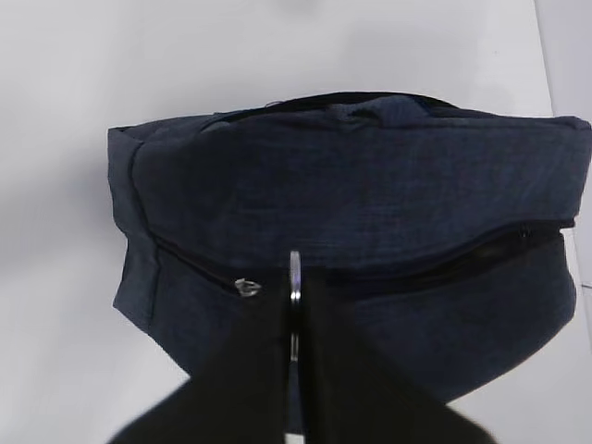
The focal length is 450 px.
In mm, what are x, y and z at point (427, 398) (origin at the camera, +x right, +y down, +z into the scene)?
(19, 28, 66)

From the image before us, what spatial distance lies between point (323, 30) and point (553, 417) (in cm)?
49.2

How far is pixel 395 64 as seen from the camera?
1.337ft

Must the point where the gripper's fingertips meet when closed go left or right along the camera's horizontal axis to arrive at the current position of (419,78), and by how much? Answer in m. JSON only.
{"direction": "right", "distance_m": 0.113}

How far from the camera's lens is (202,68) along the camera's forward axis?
339 millimetres

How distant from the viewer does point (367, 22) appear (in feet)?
1.291

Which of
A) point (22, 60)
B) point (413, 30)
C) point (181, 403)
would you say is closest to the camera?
point (181, 403)

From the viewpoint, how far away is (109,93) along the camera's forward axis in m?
0.315

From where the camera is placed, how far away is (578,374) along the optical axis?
533 mm

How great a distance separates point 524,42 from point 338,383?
1.628 feet

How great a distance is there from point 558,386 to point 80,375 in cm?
49.8

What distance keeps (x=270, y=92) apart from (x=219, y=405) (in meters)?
0.321

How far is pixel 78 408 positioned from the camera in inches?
12.57

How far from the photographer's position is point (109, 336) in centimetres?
32.5

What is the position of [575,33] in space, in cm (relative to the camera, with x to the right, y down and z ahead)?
(25.9, -16.0, 42.7)

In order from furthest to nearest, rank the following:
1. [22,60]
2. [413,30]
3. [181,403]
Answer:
[413,30] > [22,60] > [181,403]

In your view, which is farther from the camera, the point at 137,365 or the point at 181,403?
the point at 137,365

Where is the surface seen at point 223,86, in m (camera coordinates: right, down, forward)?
(-0.057, -0.090, 0.346)

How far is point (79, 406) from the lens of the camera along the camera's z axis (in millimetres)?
319

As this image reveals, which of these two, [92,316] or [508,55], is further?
[508,55]

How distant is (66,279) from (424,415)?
0.307m

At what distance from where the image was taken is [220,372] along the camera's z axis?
7.3cm

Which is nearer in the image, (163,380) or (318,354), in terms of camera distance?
(318,354)

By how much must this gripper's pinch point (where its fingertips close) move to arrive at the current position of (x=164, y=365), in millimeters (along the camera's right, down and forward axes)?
(-99, 95, 220)

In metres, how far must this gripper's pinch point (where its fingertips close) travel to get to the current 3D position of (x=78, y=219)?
0.243

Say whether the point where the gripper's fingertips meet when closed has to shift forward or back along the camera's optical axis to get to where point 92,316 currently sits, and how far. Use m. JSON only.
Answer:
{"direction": "forward", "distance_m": 0.199}

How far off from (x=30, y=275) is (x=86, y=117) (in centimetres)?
11.1
